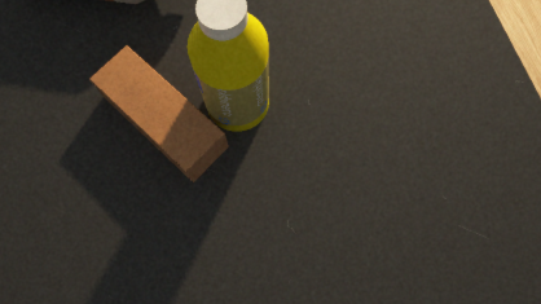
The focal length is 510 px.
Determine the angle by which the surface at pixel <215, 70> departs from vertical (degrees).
25 degrees.
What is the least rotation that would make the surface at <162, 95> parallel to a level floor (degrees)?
0 degrees.
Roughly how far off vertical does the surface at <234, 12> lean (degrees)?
90 degrees.
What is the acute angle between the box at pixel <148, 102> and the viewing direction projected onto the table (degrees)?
47 degrees.
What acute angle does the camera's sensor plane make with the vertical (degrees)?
74 degrees.
